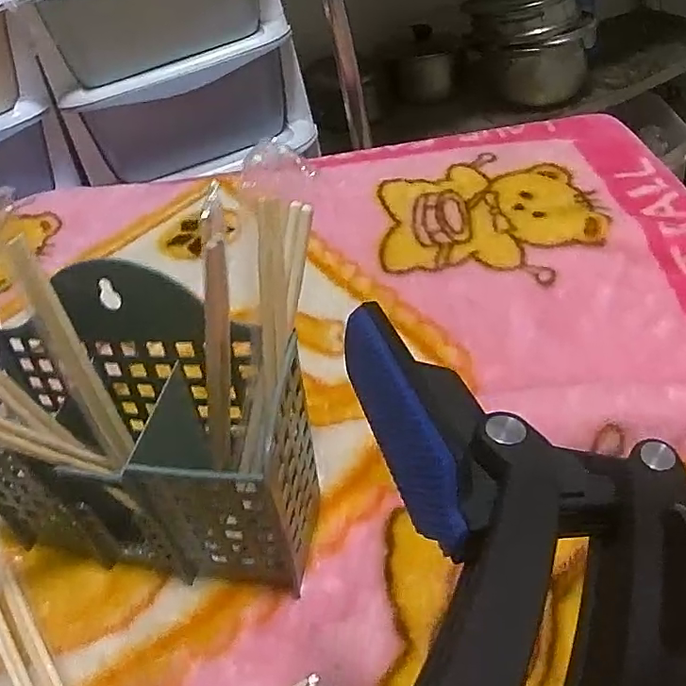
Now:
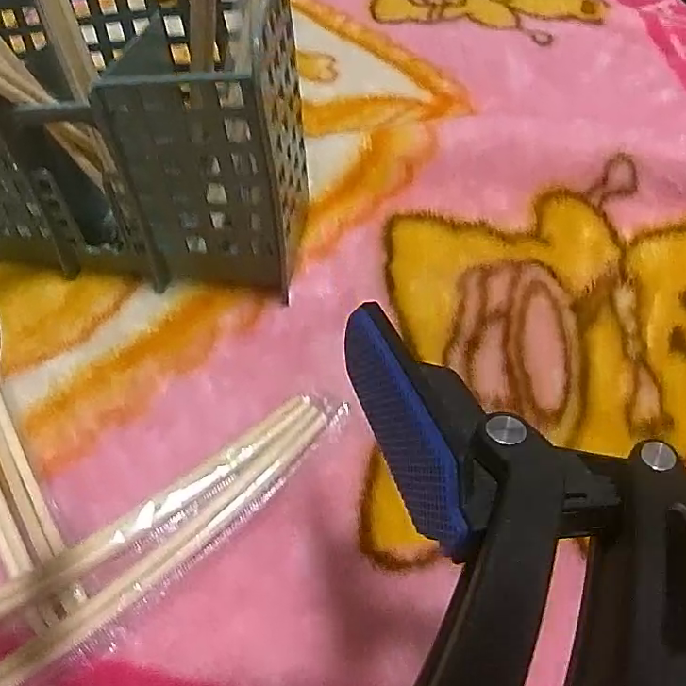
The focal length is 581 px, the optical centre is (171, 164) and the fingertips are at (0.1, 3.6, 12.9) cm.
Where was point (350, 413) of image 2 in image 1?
out of view
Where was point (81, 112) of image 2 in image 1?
[114, 481]
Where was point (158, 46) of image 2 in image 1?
[179, 400]
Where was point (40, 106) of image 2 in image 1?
[76, 466]
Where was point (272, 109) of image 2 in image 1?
[282, 482]
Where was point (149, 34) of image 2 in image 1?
[170, 392]
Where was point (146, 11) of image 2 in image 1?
[166, 359]
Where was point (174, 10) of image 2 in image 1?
[192, 359]
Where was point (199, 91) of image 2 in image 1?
[218, 482]
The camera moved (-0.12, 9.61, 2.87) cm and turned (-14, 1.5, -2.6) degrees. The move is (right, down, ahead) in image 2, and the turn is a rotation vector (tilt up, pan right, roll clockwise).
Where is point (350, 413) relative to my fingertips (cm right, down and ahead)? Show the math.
Match in image 1: out of view, so can't triangulate
Estimated depth ≈ 18.9 cm
Right of the camera ≈ 6.4 cm
Down from the camera ≈ 9.0 cm
From the fingertips = (right, down, depth) - fingertips = (6.4, 9.0, 18.9) - (0.1, 3.6, 12.9) = (6.3, 5.4, 6.0) cm
Between the fingers? no
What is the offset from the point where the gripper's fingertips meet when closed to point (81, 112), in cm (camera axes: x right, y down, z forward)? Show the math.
Match in image 1: (114, 481)
Lens distortion: too large to triangulate
Estimated depth ≈ 21.4 cm
Right of the camera = (x - centre x) × depth / focal length = (81 - 171) × 21.4 / 581 = -3.3 cm
Down from the camera = (y - centre y) × depth / focal length = (112 - 164) × 21.4 / 581 = -1.9 cm
From the fingertips = (right, down, depth) - fingertips = (-3.3, -1.9, 21.4) - (0.1, 3.6, 12.9) = (-3.4, -5.5, 8.5) cm
Between the fingers? no
